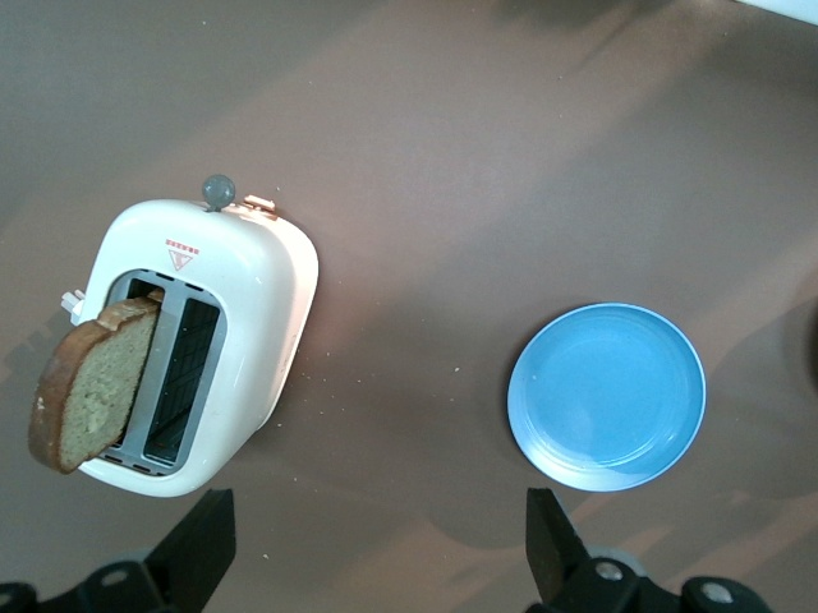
> Check whether the width of the blue plate seen at column 606, row 390 is under 40 centimetres.
Yes
> So which is further, the blue plate seen at column 606, row 390 or the slice seen at column 90, row 379?
The blue plate
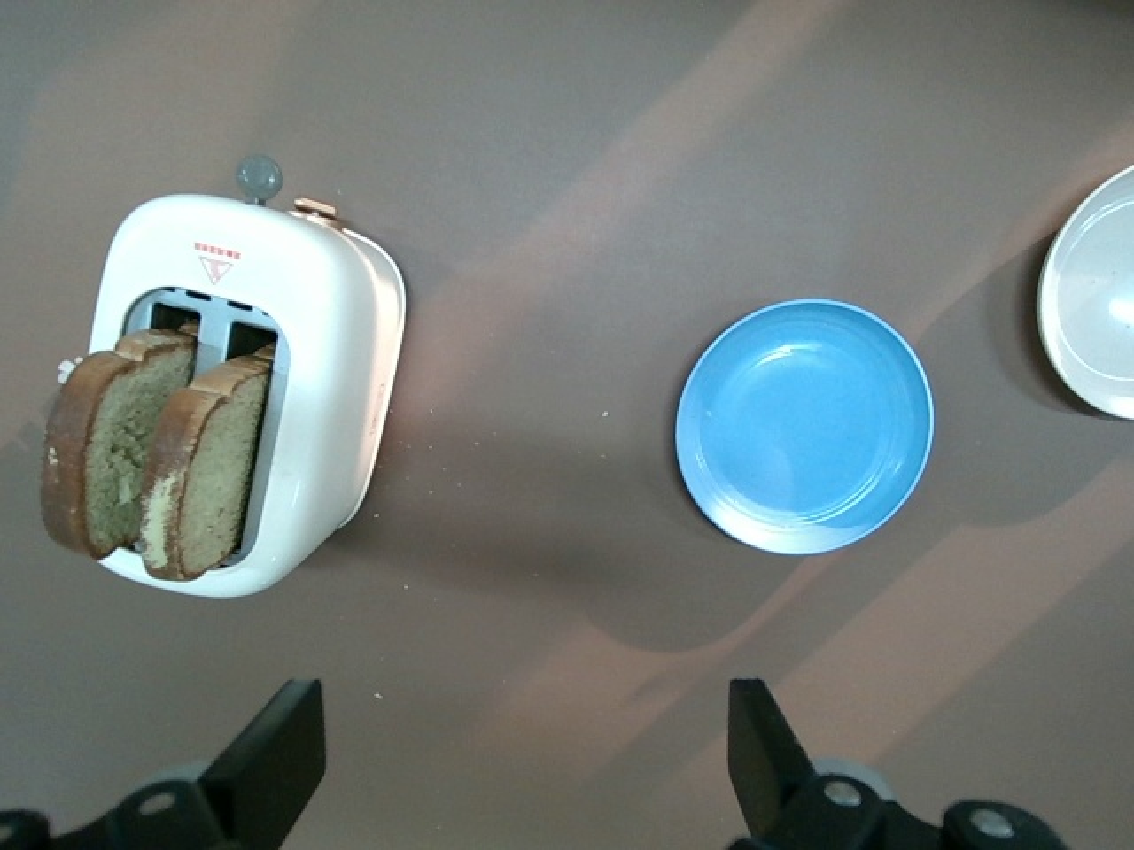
> So which is further, the glossy plate seen at column 1088, row 266 or the white toaster seen at column 266, row 275?
The glossy plate
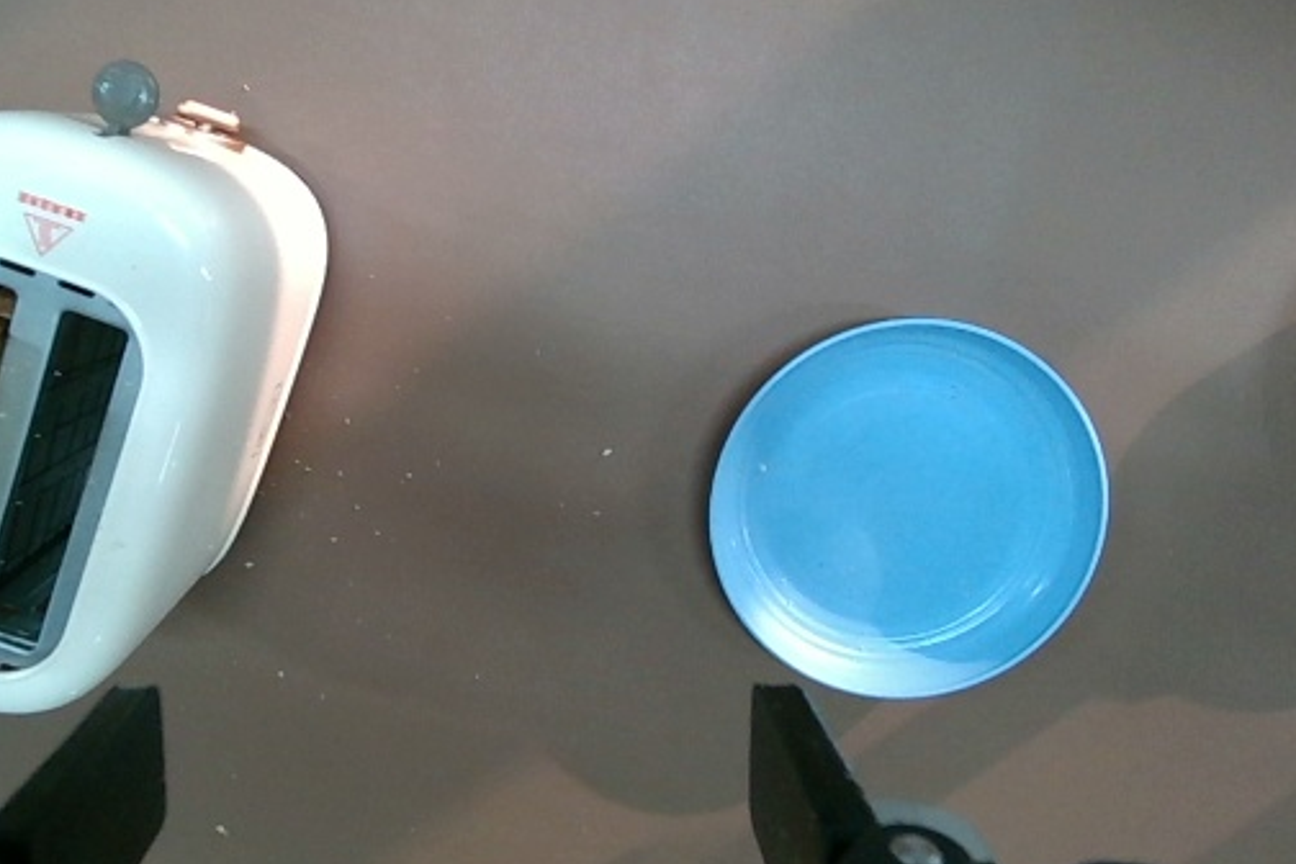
> So which is further, the toaster seen at column 158, row 248 or the blue plate seen at column 911, row 497?
The blue plate
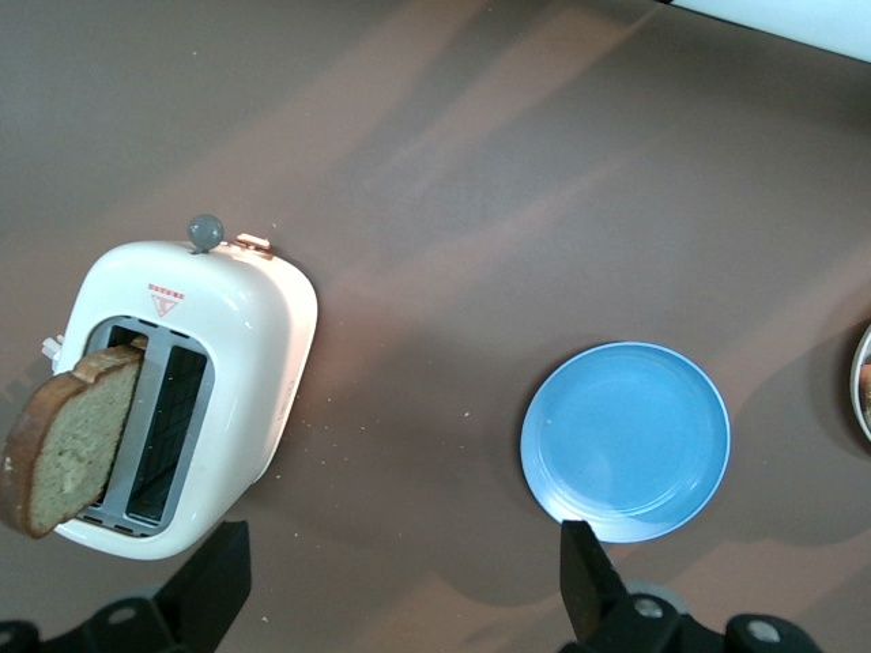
> So which is further, the blue plate seen at column 623, row 438 or the bread seen at column 61, row 442?
The blue plate
